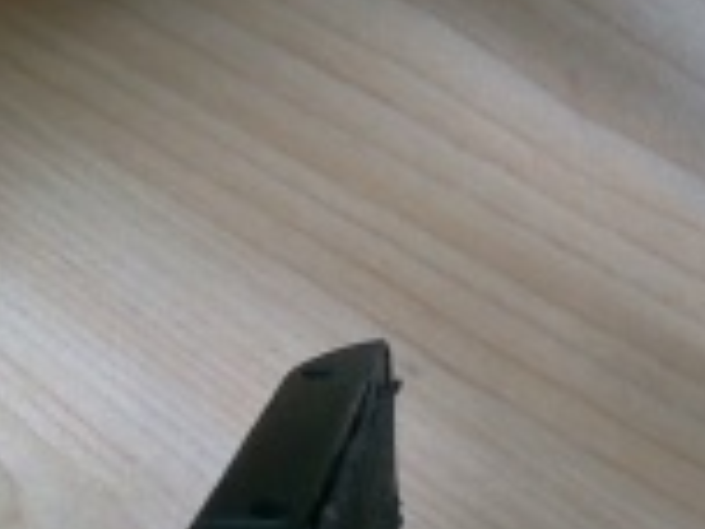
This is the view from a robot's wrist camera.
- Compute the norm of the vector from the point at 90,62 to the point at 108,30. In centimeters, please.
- Approximately 0.6 centimeters.
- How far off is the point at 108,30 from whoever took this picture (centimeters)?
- Approximately 16.7 centimeters.
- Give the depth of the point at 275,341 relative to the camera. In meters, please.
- Approximately 0.159 meters.
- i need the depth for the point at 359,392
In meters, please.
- Approximately 0.095 meters.
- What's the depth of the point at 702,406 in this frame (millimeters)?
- Approximately 148 millimeters.
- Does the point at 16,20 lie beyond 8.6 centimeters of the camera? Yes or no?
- Yes.
